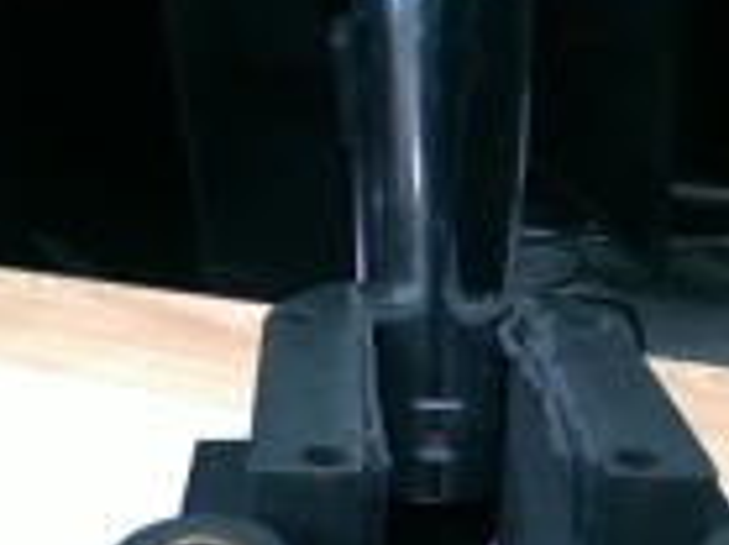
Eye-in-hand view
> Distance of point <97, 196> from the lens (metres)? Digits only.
1.55
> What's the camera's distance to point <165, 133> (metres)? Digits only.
1.46
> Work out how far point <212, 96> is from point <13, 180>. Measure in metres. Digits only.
0.28
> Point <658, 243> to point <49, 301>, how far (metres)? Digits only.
1.34
